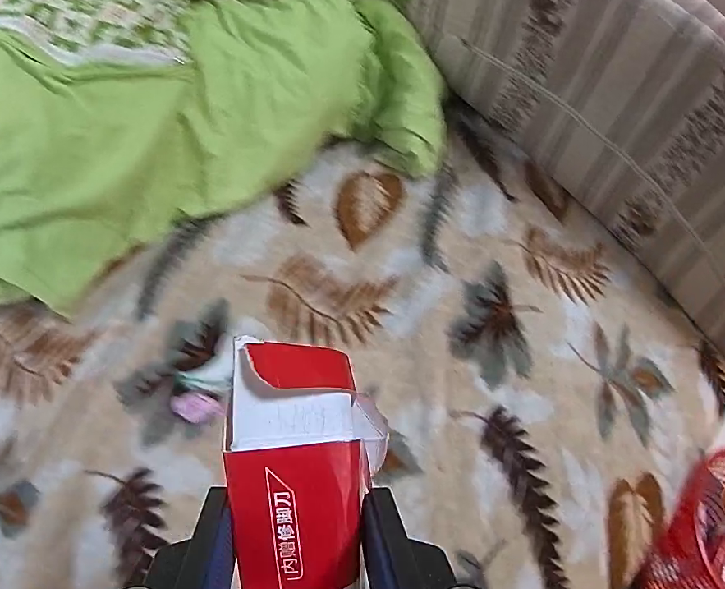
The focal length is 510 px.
nearer of the bed near (509, 352) and the green quilt near (41, 154):
the green quilt
the red carton near (300, 499) depth (from camera):
10 cm
the spot at (465, 101) to the spot at (432, 241) depth separation:
25 cm
the spot at (256, 139) camera depth:
66 cm
point-to-point distance the bed near (509, 352)–the spot at (116, 557):
46 cm
the spot at (116, 557) distance to camera:
36 cm
the green quilt near (41, 154) distance from the red carton near (300, 499):
53 cm
